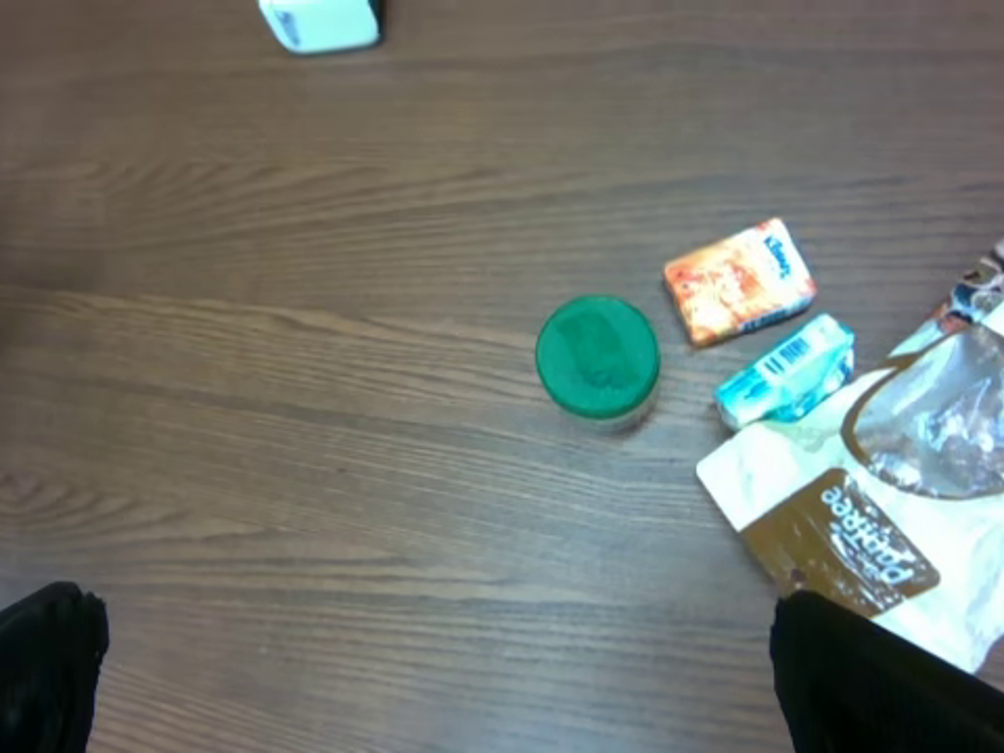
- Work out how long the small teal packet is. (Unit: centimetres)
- About 7.9 cm, I think.
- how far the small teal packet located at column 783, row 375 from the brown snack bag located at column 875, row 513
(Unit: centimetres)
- About 8.1 cm, straight-line.
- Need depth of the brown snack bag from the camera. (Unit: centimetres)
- Its depth is about 33.4 cm.
